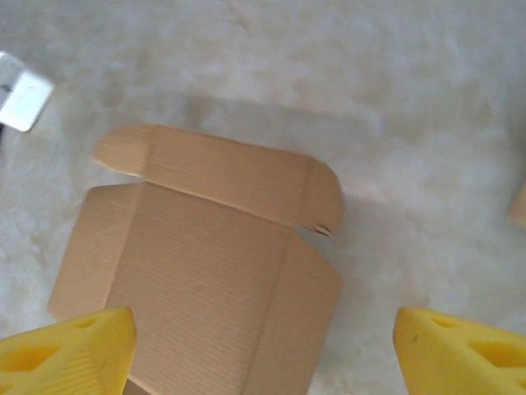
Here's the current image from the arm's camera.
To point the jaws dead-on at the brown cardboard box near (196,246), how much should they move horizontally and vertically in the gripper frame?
left by 5.1 cm; down by 6.5 cm
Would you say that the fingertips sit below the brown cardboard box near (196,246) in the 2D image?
yes
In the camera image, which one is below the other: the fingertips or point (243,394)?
point (243,394)
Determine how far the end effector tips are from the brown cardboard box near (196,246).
16.1 cm
